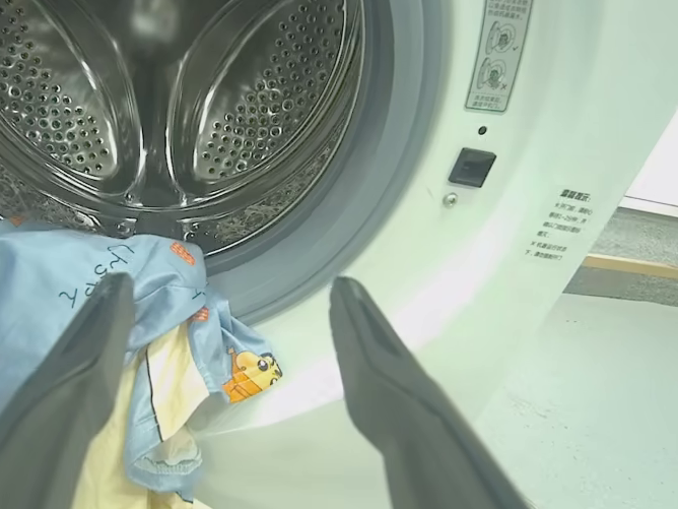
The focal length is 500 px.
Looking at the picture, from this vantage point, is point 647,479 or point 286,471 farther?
point 647,479

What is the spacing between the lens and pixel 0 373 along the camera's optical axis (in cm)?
26.3

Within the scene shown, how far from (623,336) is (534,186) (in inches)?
42.88

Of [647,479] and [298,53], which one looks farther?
[647,479]

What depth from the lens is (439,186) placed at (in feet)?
1.03

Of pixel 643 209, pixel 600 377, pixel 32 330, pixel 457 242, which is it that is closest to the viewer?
pixel 32 330

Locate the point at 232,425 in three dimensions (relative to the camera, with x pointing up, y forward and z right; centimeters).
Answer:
(-12.8, 37.6, -8.0)

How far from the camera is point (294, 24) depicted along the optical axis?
556 mm

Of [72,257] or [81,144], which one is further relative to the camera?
[81,144]

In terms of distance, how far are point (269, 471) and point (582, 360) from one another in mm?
885

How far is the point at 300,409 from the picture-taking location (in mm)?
379

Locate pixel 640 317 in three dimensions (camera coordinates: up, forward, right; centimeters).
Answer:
(-14.9, 135.2, 71.0)

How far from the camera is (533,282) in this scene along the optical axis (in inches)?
13.96

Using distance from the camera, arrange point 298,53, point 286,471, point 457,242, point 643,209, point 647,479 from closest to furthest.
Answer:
point 457,242 < point 286,471 < point 298,53 < point 647,479 < point 643,209

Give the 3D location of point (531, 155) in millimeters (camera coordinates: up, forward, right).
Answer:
(56, 309, 107)

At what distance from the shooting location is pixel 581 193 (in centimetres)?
32.0

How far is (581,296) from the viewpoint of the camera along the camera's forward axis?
1.34m

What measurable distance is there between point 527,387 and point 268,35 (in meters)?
0.77

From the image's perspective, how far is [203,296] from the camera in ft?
1.01

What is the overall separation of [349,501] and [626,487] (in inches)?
23.21

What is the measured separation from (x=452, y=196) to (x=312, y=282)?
0.10m

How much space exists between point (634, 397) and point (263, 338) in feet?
3.16

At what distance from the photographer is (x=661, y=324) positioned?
1347 millimetres
